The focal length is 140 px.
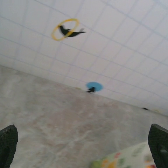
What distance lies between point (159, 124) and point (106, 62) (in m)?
0.51

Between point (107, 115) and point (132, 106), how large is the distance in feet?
0.72

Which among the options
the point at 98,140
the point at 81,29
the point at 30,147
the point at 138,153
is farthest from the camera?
the point at 98,140

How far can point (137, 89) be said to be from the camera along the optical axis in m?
0.72

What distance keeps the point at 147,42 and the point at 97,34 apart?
198 mm

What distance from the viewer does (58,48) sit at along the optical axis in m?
0.53

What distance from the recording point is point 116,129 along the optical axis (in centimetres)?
60.7

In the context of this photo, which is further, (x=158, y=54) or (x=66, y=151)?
(x=158, y=54)

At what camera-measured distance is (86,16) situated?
1.469 feet

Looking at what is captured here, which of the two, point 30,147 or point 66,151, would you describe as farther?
point 66,151

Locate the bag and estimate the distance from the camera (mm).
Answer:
(127, 161), 276 mm

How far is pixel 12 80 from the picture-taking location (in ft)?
1.72

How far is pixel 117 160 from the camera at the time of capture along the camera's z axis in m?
0.30

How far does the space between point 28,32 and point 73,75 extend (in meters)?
0.26

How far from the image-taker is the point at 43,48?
20.63 inches

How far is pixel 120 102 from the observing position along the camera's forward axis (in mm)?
751

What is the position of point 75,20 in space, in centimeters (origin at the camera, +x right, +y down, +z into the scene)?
(-2.7, -21.1, 45.5)

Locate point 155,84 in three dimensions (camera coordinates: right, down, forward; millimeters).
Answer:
(364, 3, 698)
